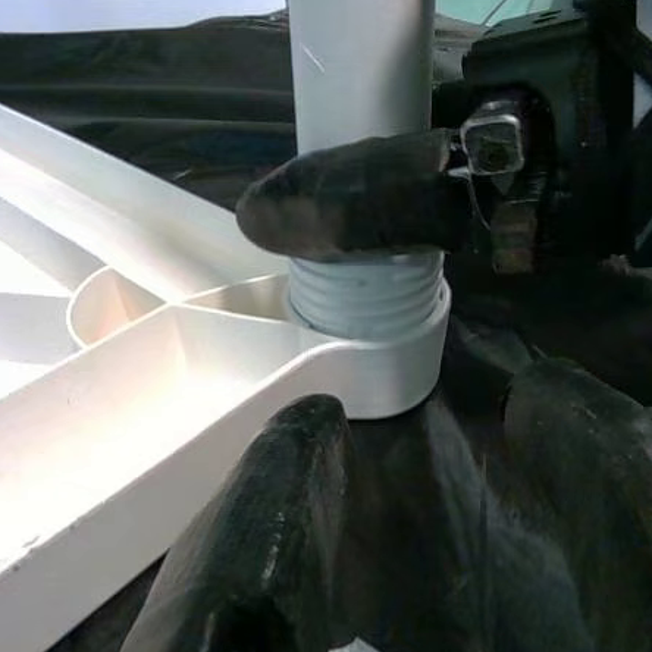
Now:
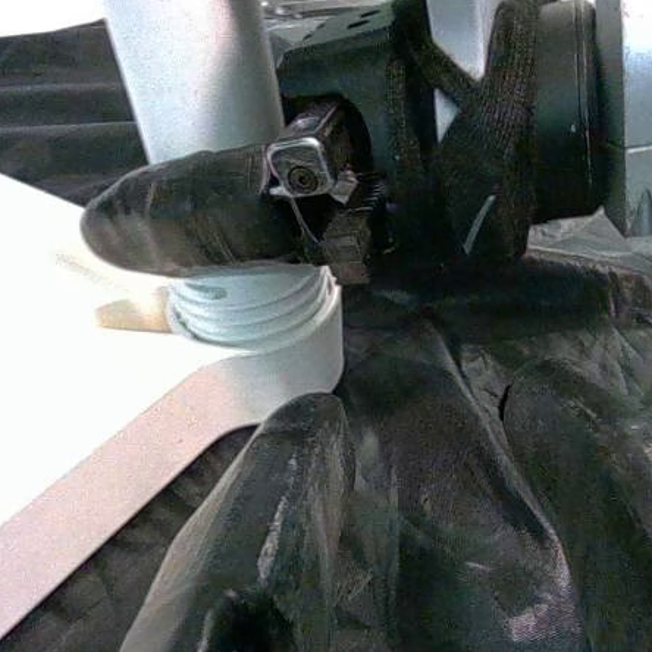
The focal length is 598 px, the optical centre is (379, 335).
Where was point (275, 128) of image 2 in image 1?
[424, 124]
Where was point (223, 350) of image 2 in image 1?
[340, 341]
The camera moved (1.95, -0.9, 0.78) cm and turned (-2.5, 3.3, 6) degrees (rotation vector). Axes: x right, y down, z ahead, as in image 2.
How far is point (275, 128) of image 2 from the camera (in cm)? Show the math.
Same point in image 1: (424, 124)
Lens distortion: small
With the camera's turn undone = (424, 124) rotated by (2.5, -3.3, -6) degrees = (366, 93)
Disparity in x = 366 - 275 = 91 px
Pixels from centre = 366 - 379 = -13 px
Depth = (focal length × move right - pixels from centre × move ahead) / disparity = (598 × 1.95 - (-13) × 0.78) / 91 = (1166.1 - (-10.14)) / 91 = 1176.24 / 91 = 12.9 cm
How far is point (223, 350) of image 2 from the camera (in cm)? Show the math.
Same point in image 1: (340, 341)
Lens distortion: small
With the camera's turn undone = (340, 341) rotated by (2.5, -3.3, -6) degrees = (305, 321)
Disparity in x = 305 - 223 = 82 px
Pixels from centre = 305 - 379 = -74 px
Depth = (focal length × move right - pixels from centre × move ahead) / disparity = (598 × 1.95 - (-74) × 0.78) / 82 = (1166.1 - (-57.72)) / 82 = 1223.82 / 82 = 14.9 cm
